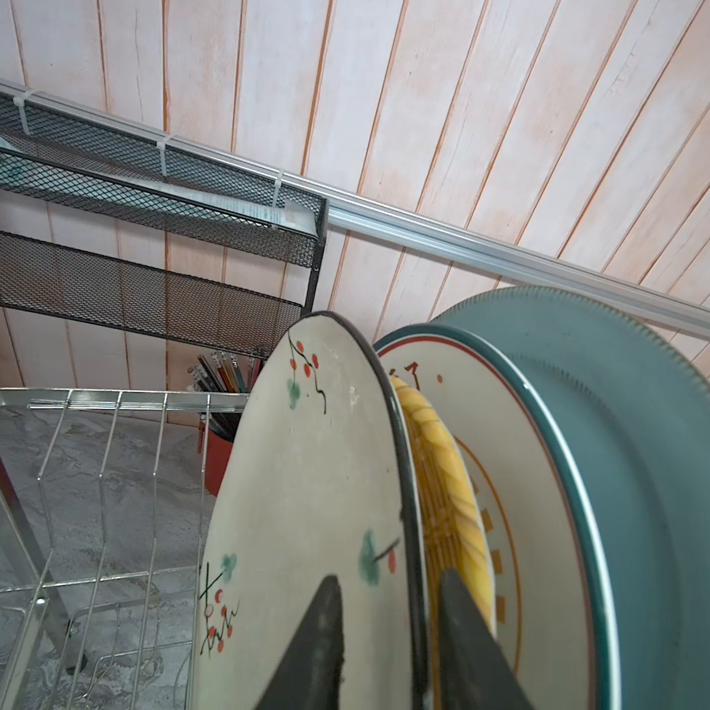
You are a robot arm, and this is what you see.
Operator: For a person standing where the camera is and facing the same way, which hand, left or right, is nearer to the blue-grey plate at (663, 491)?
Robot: right
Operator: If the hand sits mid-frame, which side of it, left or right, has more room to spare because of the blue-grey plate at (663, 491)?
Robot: left
